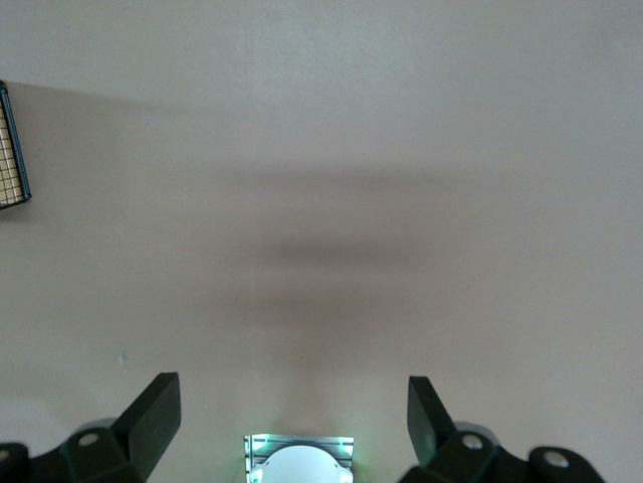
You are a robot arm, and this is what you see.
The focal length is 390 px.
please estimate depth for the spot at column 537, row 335 Approx. 62 centimetres.
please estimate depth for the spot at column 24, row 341 Approx. 63 centimetres.
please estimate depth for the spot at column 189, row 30 Approx. 47 centimetres.
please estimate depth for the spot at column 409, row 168 Approx. 53 centimetres.
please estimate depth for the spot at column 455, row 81 Approx. 49 centimetres.
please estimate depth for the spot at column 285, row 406 Approx. 67 centimetres.
